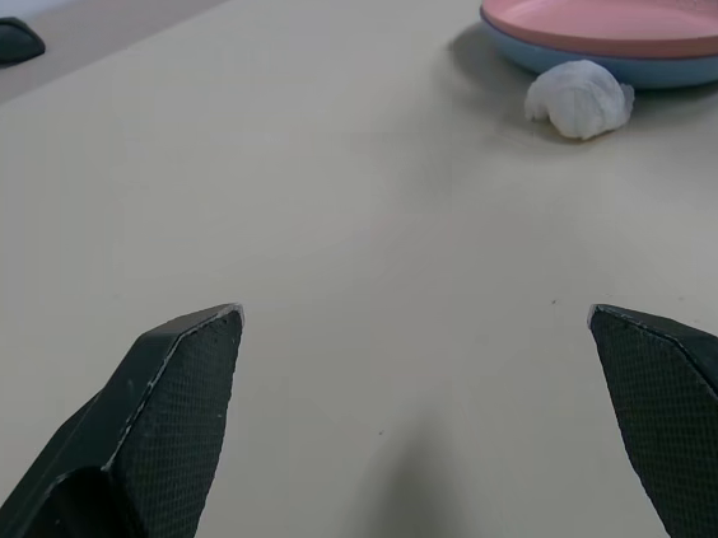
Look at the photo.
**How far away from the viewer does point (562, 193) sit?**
~0.224 m

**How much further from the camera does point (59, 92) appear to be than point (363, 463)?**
~0.238 m

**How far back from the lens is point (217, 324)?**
~0.089 m

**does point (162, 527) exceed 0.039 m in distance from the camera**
Yes

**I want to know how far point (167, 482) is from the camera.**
~0.067 m

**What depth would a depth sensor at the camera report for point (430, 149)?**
~0.263 m

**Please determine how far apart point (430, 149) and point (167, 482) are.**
~0.225 m

